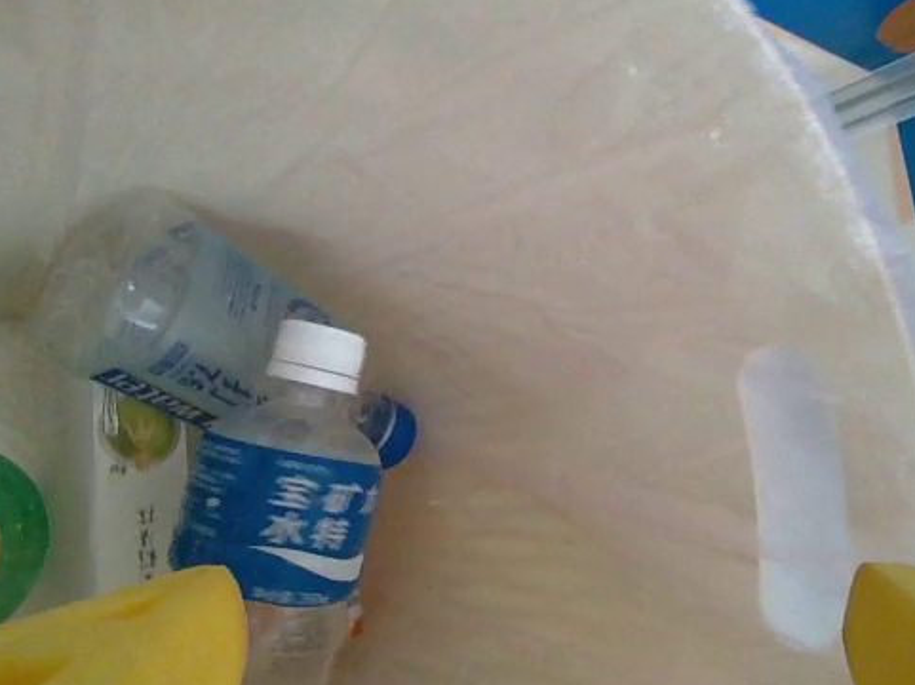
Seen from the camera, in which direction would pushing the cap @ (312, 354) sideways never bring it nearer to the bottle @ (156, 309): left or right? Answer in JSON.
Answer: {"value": "right"}
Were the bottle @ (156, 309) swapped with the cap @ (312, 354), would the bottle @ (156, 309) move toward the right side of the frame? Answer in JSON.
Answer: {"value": "yes"}
